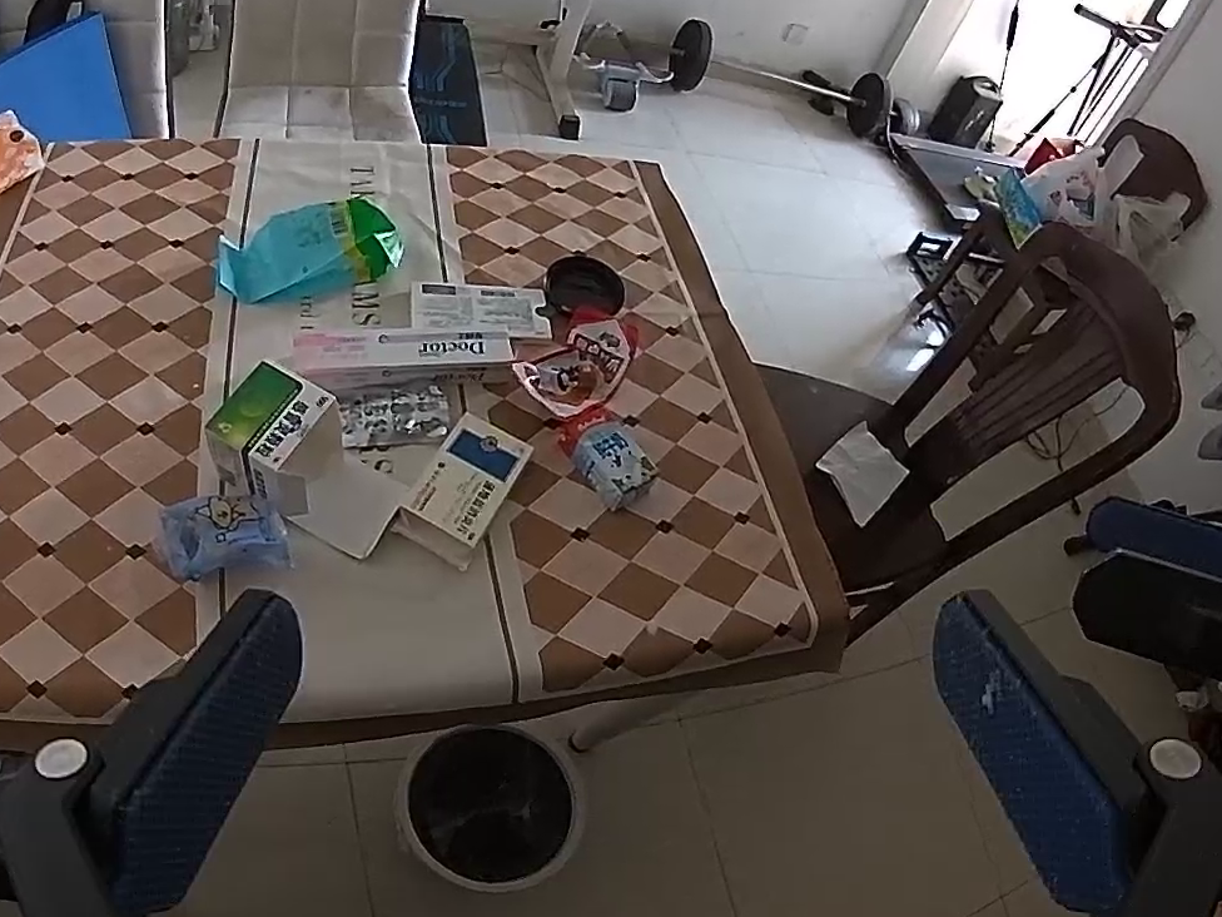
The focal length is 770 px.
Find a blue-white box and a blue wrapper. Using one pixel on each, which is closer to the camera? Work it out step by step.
Blue-white box: at (471, 491), depth ≈ 64.0 cm
Blue wrapper: at (227, 535), depth ≈ 51.9 cm
Compare the depths: 51.9 < 64.0
Answer: blue wrapper
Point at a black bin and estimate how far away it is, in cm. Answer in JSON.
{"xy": [490, 804], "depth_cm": 100.4}
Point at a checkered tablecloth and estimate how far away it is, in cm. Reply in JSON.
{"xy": [95, 322], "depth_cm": 63.1}
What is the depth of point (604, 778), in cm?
118.8
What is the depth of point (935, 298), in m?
2.39
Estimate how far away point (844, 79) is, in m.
3.27
